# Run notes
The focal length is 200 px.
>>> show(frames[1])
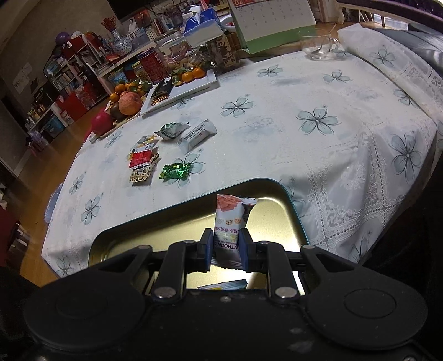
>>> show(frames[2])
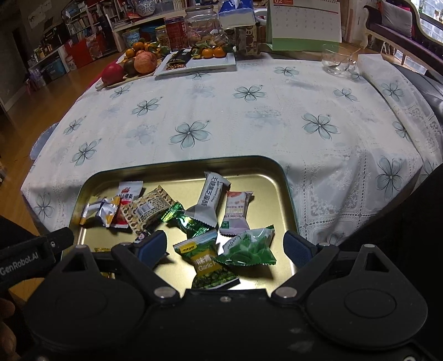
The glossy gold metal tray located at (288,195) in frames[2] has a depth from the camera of 24.3 centimeters.
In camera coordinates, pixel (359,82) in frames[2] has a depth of 47.6 centimeters.
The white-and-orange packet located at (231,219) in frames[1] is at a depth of 13.9 centimeters.
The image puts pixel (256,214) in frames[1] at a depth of 25.5 centimeters.
